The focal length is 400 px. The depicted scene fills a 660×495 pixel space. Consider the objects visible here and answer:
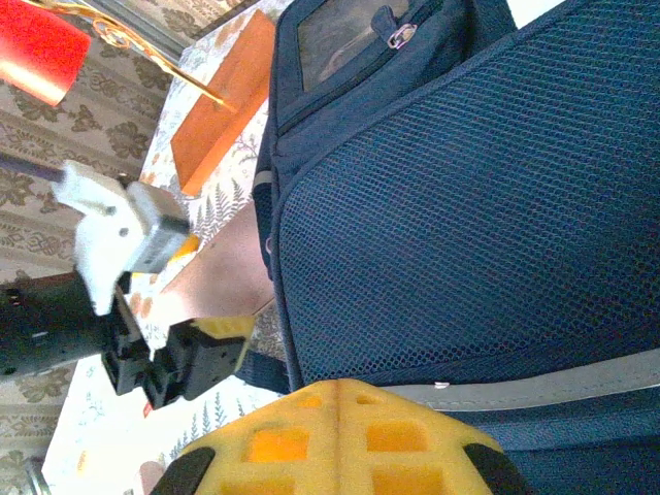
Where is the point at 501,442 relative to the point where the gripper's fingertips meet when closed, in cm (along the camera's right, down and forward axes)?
(4.7, 2.1, 2.1)

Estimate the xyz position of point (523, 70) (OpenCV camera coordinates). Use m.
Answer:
(0.063, -0.058, 0.132)

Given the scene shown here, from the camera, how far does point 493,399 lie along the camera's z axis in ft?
0.39

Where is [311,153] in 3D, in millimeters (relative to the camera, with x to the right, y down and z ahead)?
(-11, -49, 208)

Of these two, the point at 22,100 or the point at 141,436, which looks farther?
the point at 22,100

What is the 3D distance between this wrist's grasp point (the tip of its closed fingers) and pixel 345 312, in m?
0.07

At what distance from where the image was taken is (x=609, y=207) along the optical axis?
113 mm

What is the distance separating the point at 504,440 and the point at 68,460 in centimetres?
62.4

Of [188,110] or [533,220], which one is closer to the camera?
[533,220]

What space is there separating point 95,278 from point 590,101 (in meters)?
0.25

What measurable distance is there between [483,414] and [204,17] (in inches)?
28.15

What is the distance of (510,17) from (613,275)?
3.92 inches

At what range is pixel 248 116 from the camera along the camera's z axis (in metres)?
0.45

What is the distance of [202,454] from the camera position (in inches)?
2.40

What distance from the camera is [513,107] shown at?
0.436 ft

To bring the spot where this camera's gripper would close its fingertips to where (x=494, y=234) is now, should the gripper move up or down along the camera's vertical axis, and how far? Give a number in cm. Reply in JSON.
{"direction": "up", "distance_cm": 4.0}

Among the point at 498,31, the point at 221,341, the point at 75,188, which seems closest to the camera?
the point at 498,31

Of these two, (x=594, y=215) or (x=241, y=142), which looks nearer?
(x=594, y=215)

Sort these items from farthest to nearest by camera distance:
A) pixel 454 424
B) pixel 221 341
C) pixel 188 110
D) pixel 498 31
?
pixel 188 110 → pixel 221 341 → pixel 498 31 → pixel 454 424

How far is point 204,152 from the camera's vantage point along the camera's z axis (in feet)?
1.55

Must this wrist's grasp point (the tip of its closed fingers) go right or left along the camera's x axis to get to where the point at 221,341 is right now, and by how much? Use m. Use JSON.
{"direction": "left", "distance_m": 0.073}

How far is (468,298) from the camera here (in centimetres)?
13.3

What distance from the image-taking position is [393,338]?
14.6 cm

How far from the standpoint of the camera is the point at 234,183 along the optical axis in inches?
17.18

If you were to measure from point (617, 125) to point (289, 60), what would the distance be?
0.700 ft

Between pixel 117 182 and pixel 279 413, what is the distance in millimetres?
206

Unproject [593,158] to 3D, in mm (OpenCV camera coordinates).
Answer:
(77, -26, 117)
